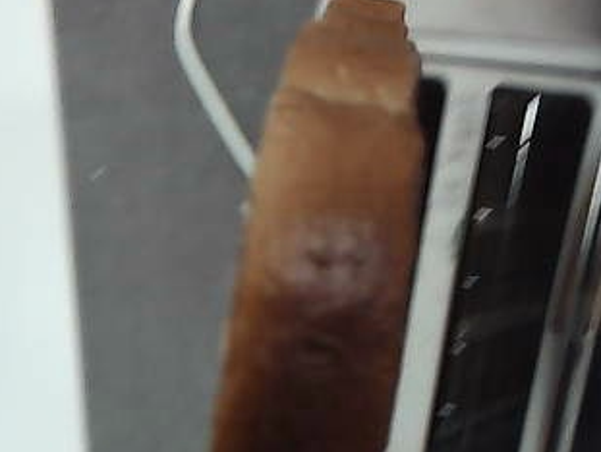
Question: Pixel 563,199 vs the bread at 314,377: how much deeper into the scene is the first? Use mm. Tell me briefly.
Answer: Depth difference is 202 millimetres.

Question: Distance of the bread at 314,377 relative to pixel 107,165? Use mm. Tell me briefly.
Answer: I'd say 632 millimetres.

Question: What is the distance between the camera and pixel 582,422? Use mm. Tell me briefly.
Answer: Close to 274 millimetres.

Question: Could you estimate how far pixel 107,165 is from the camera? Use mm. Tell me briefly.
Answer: Depth: 689 millimetres.

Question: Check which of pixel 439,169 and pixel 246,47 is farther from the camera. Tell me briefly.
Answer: Pixel 246,47 is more distant.

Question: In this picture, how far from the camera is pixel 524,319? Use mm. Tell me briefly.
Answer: About 290 millimetres from the camera.

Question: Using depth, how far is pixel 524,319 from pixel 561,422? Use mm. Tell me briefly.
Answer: approx 35 millimetres

